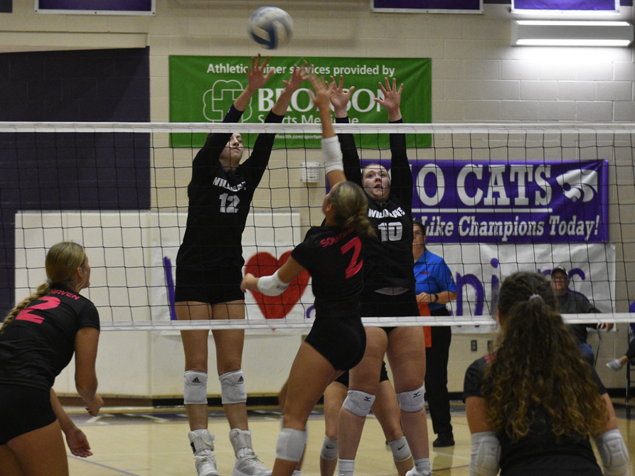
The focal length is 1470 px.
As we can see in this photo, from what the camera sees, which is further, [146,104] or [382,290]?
[146,104]

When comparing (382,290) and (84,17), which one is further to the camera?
(84,17)

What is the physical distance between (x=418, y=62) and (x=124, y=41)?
11.2 ft

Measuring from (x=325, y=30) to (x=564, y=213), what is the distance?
353cm

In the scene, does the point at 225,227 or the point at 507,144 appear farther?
the point at 507,144

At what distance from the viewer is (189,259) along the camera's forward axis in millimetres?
8651

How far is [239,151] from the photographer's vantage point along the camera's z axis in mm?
8947

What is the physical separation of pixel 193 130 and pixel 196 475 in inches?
100

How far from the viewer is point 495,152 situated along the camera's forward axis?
17.1 metres

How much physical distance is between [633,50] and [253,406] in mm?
6296

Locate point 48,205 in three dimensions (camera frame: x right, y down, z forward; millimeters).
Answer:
(-3065, -369, 16728)

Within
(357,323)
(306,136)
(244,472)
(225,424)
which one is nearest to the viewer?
(357,323)

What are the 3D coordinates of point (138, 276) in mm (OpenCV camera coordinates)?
(-1940, 420, 15881)

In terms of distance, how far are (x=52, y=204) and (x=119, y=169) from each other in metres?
0.87

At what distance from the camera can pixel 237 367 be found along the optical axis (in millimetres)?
8689

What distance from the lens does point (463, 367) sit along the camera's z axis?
1706 centimetres

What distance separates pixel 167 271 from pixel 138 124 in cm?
723

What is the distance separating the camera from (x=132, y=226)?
1589 centimetres

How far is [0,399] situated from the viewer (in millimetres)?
5590

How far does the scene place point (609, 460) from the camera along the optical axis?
14.9ft

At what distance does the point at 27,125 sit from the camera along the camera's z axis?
8.73m

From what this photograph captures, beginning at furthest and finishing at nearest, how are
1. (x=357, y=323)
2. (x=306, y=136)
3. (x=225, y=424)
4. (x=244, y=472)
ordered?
(x=306, y=136)
(x=225, y=424)
(x=244, y=472)
(x=357, y=323)

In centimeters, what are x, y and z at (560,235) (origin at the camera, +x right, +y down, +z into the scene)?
(287, -3, 1727)
